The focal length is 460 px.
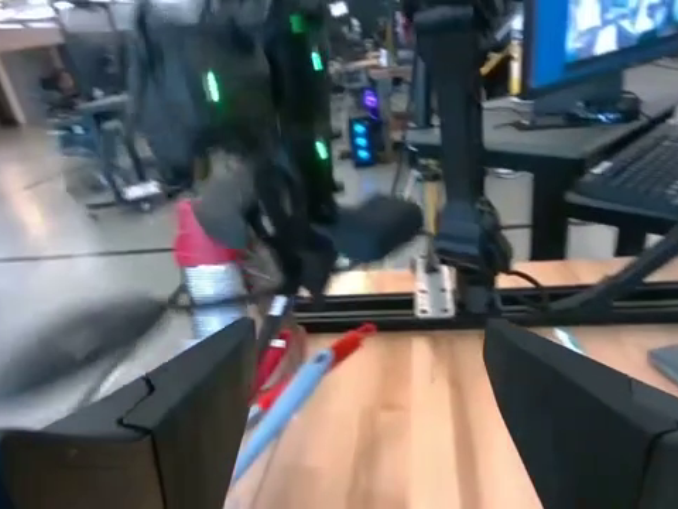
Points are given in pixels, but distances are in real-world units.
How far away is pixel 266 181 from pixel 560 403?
239mm

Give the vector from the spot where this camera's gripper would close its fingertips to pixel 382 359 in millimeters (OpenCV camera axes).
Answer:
(48, 117, 487)

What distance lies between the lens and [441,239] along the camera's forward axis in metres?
0.582

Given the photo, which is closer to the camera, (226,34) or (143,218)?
(226,34)

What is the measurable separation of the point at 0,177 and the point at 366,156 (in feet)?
14.117

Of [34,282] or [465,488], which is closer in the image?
[465,488]

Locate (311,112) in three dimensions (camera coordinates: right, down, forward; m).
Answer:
(-0.018, -0.092, 0.296)

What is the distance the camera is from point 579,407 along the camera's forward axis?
7.2 centimetres

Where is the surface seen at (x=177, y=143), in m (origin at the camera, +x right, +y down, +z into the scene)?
(-0.091, -0.062, 0.256)

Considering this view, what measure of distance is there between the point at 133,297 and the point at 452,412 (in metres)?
2.528

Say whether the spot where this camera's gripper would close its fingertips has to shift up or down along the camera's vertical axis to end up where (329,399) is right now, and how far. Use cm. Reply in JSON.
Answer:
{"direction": "down", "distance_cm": 15.3}

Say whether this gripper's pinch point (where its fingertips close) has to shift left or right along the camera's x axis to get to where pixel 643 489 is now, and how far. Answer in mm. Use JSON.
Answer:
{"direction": "right", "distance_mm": 32}

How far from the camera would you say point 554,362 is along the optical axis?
0.081 m

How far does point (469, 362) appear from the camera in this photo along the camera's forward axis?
56.9 centimetres

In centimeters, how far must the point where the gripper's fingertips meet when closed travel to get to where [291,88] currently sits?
21.6

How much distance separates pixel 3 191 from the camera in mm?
4944

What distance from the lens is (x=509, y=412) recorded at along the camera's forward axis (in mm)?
95

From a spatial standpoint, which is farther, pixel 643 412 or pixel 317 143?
pixel 317 143

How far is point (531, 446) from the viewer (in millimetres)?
87

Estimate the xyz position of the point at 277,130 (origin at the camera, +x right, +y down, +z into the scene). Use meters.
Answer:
(-0.039, -0.079, 0.291)

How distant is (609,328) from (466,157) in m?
0.295

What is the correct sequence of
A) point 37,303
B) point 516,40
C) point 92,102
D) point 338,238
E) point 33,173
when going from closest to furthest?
point 338,238, point 516,40, point 37,303, point 92,102, point 33,173

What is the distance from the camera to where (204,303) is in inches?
19.63

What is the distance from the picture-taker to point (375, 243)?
28.7cm

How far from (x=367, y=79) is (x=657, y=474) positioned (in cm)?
447.1

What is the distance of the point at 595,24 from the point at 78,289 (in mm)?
2976

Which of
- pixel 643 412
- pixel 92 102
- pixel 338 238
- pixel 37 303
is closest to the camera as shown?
pixel 643 412
